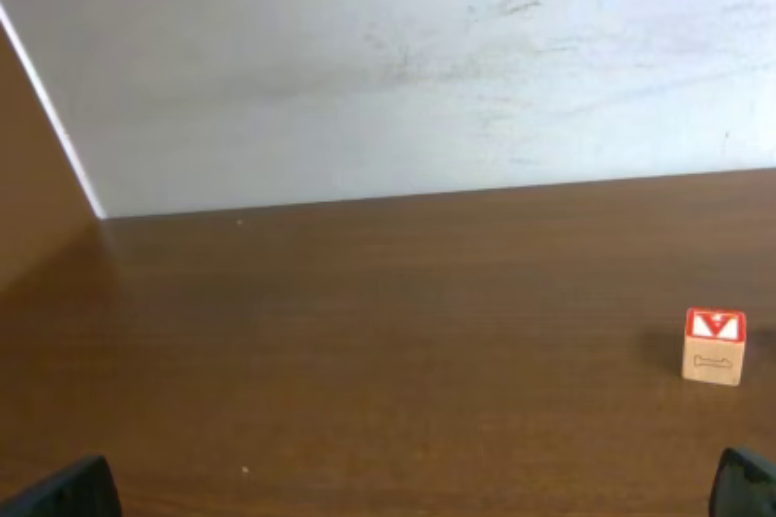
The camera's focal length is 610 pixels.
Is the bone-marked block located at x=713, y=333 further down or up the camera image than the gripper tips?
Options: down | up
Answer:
up
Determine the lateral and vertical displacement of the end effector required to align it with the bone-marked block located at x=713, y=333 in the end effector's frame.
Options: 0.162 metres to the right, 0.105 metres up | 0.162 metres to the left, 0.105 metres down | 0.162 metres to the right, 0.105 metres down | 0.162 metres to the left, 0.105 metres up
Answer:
0.162 metres to the right, 0.105 metres down
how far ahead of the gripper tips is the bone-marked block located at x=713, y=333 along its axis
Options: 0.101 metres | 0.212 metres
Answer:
0.212 metres
